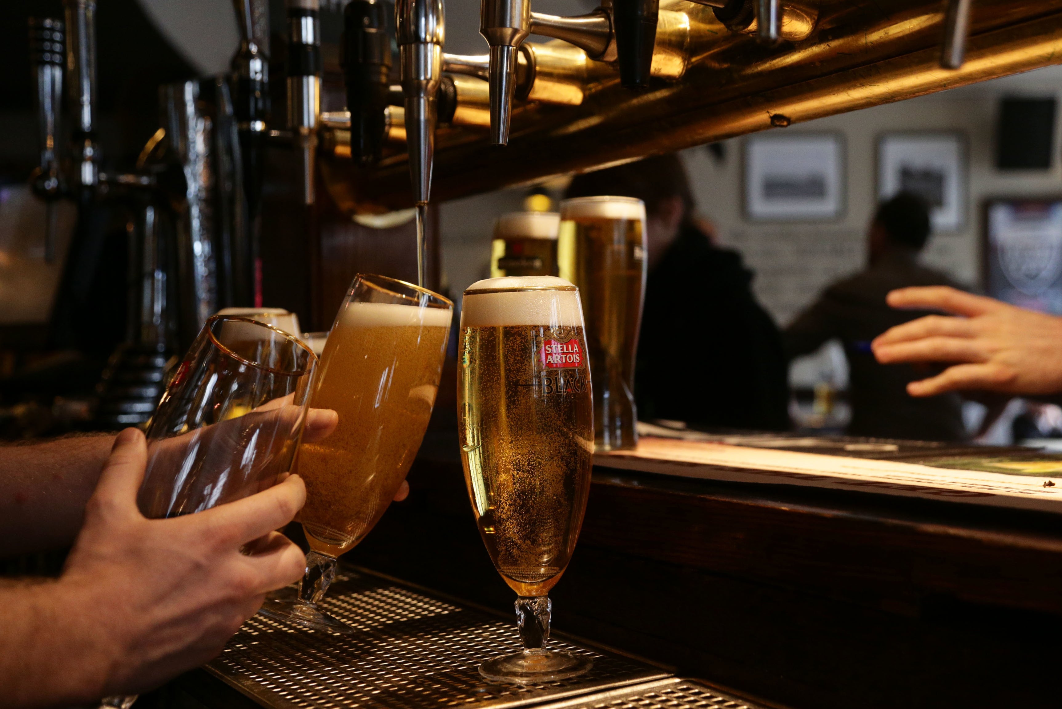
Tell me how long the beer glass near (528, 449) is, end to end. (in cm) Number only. 25.3
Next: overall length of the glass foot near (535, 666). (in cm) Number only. 7.1
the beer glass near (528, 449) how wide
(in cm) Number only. 8.2
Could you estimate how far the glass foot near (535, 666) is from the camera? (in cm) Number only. 90.2
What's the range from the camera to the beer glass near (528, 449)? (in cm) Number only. 90.2
